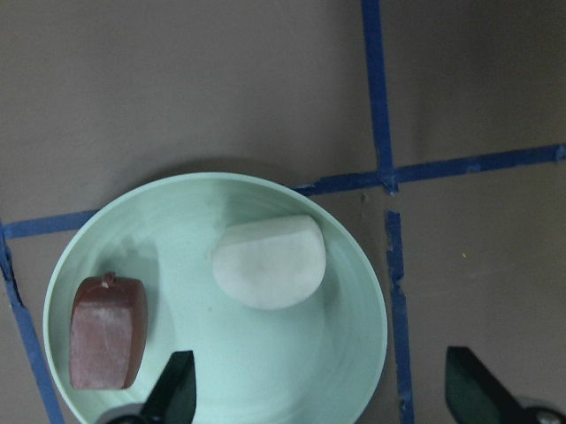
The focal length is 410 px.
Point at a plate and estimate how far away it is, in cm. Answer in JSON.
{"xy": [303, 362], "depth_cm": 28.7}
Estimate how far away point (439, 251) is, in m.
0.27
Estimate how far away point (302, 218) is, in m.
0.24
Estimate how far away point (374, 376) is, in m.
0.26
